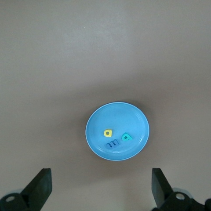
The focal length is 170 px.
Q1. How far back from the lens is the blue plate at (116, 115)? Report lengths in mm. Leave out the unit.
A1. 531

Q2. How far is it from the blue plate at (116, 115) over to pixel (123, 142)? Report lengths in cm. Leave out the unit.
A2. 9.5

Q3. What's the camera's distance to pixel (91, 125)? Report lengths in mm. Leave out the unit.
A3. 530

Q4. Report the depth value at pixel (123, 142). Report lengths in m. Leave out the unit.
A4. 0.553

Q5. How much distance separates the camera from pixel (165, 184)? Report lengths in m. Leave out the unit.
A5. 0.116

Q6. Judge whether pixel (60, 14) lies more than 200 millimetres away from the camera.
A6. yes

